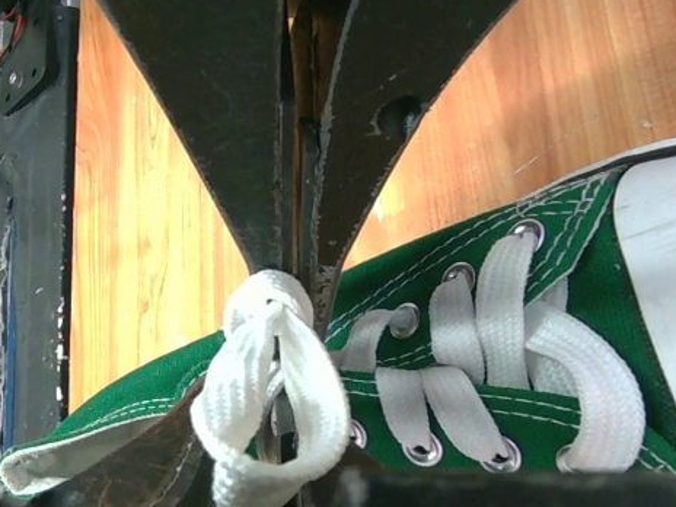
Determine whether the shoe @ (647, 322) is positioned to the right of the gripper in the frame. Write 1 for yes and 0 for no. 1
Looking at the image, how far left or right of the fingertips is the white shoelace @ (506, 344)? Roughly 5.3 centimeters right.
